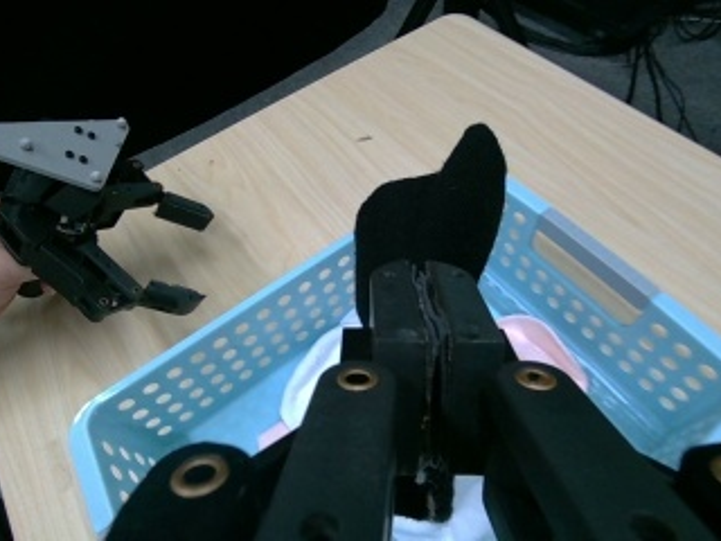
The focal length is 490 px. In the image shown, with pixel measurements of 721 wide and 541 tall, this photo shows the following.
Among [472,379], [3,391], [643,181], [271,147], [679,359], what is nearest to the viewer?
[472,379]

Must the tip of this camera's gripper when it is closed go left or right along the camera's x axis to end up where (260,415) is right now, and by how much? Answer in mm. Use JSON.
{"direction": "left", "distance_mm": 79}

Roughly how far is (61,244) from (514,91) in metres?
0.423

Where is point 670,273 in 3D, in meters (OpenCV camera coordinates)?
(0.233, 0.003, 0.359)

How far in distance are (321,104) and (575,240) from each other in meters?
0.322

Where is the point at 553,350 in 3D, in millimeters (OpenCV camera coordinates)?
(127, 53, 318)

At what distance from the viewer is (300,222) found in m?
0.427

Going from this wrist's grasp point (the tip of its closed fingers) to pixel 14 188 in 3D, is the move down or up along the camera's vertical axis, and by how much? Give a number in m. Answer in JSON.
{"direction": "up", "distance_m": 0.055}

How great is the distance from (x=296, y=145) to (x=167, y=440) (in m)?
0.290

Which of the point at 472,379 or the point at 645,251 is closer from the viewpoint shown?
the point at 472,379

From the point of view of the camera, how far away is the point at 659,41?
1.488m

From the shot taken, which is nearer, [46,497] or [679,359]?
[679,359]

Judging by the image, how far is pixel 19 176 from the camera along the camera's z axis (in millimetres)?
292

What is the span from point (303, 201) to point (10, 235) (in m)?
0.217

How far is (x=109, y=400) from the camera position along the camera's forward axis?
0.265 metres

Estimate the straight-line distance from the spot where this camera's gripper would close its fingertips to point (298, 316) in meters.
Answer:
0.217

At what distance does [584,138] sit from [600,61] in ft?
4.251

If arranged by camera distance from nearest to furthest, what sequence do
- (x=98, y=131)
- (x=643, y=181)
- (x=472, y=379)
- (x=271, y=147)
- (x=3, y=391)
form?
(x=472, y=379) → (x=98, y=131) → (x=3, y=391) → (x=643, y=181) → (x=271, y=147)

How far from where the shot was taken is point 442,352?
0.259 feet

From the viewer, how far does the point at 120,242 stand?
43.7cm

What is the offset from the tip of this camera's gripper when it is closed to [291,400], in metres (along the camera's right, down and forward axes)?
(-0.056, 0.078, 0.208)

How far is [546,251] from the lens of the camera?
33.2cm

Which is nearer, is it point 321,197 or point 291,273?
point 291,273

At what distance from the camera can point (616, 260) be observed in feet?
0.903

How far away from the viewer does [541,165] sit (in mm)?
432

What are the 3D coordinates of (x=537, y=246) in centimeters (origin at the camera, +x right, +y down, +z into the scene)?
(12.2, -1.6, 33.3)

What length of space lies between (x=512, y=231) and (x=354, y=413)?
28.9 centimetres
